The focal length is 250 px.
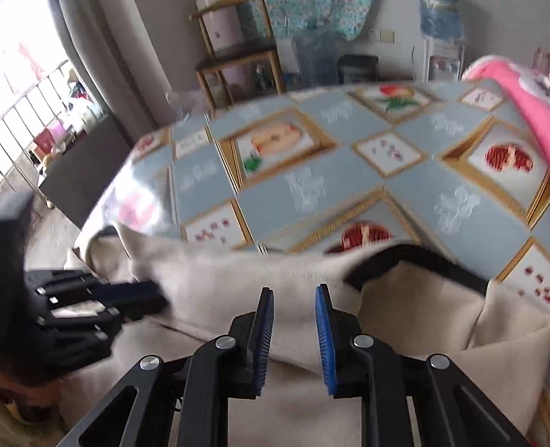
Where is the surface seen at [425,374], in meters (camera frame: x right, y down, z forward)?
(0.047, 0.047, 0.059)

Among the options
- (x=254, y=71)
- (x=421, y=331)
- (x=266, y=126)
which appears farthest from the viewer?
(x=254, y=71)

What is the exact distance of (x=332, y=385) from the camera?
0.065 meters

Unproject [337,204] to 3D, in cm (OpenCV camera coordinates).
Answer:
(5.7, -1.7, 22.6)

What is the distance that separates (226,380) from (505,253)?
210 millimetres

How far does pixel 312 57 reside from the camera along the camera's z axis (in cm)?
130.7

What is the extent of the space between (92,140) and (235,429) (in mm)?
1437

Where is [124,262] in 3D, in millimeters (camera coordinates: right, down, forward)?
(-164, 40, 238)

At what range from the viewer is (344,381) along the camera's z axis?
6.3 centimetres

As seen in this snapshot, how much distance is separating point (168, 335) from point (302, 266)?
11.2 centimetres

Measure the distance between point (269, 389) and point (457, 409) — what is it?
115mm

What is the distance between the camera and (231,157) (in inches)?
12.47

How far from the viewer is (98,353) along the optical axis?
0.115m

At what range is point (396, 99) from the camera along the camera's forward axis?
1.042 feet

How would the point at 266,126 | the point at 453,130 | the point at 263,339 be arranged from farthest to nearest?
the point at 266,126, the point at 453,130, the point at 263,339

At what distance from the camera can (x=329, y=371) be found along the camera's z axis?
7.1 centimetres

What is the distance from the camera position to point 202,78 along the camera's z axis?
1.031m

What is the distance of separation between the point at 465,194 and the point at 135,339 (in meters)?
0.318

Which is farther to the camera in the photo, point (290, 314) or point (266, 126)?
point (266, 126)

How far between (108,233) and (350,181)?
0.288 meters

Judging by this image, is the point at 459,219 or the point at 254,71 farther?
the point at 254,71

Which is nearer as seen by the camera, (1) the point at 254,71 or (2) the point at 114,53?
(2) the point at 114,53

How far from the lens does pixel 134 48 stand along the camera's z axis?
1076 mm
